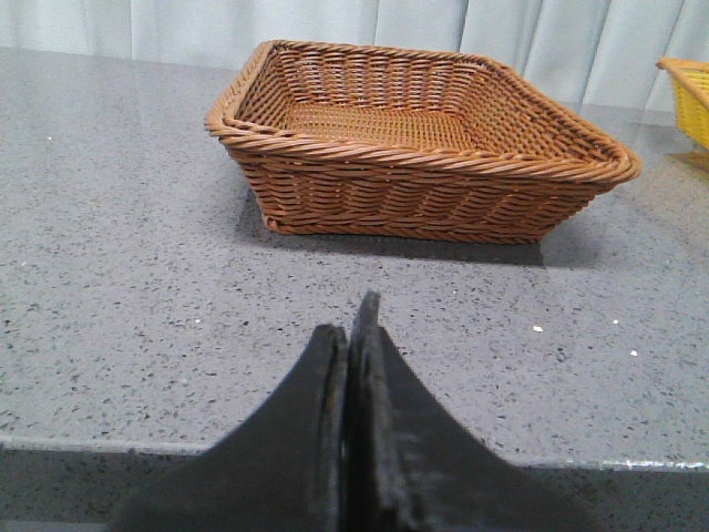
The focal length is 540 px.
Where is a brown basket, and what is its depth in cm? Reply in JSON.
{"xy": [356, 171], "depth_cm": 27.8}
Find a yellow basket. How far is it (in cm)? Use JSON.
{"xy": [688, 94], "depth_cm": 53.8}
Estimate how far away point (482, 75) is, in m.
0.55
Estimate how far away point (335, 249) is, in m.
0.31
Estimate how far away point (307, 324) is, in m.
0.25
